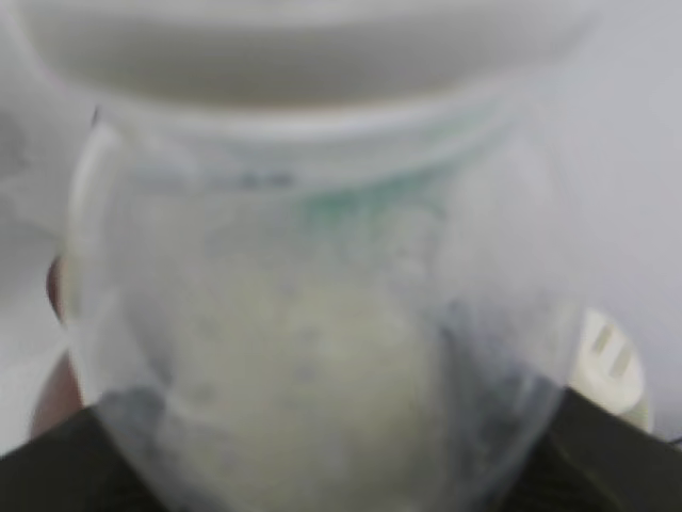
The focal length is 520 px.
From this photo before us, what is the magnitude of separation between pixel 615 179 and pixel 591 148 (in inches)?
0.86

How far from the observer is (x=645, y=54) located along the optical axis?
0.274m

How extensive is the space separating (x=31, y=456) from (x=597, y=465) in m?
0.071

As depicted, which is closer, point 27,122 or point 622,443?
point 622,443

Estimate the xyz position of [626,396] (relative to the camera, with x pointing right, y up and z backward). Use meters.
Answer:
(0.154, -0.087, -0.287)

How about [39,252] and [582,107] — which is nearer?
[39,252]

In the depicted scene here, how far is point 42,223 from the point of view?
0.825 ft

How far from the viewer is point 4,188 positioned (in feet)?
0.828

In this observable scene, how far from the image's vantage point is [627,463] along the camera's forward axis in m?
0.065

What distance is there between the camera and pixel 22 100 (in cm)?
28.1

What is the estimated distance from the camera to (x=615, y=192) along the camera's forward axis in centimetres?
30.2

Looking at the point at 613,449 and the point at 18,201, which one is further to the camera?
the point at 18,201

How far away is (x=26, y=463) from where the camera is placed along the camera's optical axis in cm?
6.6

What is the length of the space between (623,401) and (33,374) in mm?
288

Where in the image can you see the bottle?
(310, 321)

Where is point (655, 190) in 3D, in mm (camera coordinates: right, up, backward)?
(171, 25, -288)

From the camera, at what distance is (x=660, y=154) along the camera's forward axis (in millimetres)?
282

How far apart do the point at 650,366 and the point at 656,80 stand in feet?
0.537
